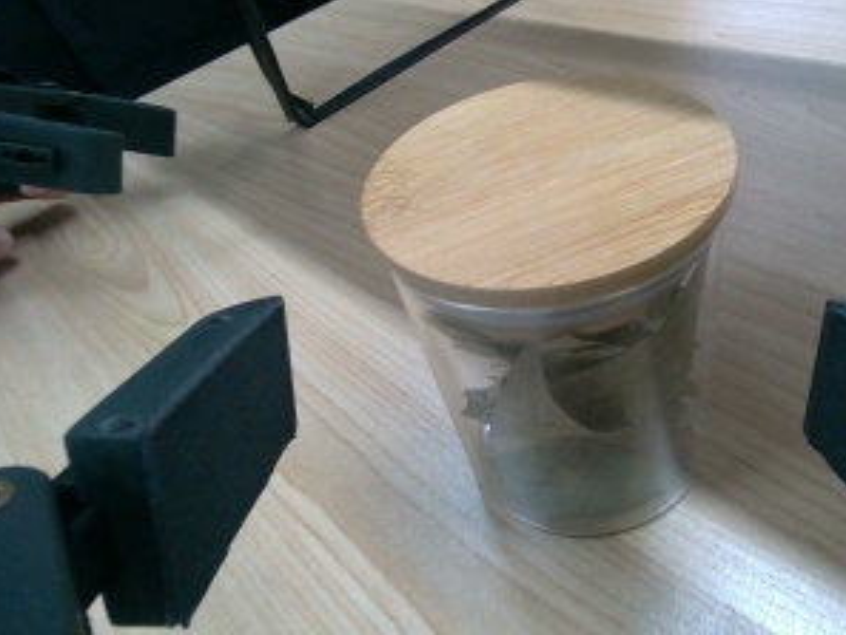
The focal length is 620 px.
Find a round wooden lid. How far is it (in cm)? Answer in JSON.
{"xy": [548, 195], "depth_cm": 10.4}
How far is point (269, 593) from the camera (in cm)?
15.2
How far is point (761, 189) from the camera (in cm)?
22.8
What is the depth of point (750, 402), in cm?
16.6
